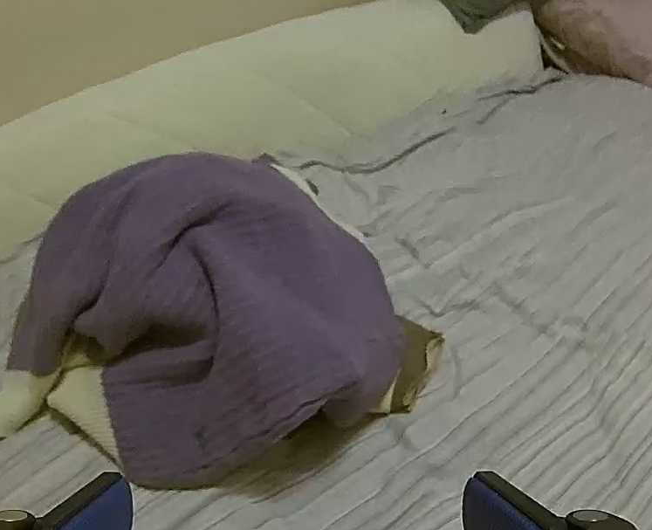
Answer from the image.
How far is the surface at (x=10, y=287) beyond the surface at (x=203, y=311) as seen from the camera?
244 millimetres farther.
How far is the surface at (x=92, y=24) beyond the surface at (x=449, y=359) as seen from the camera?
270 millimetres farther.
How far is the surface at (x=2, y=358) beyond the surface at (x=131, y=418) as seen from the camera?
150 millimetres farther.
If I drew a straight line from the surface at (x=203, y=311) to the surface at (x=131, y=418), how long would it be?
Estimated: 123 millimetres.
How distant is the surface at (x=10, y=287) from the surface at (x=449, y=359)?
Best guess: 558 millimetres.
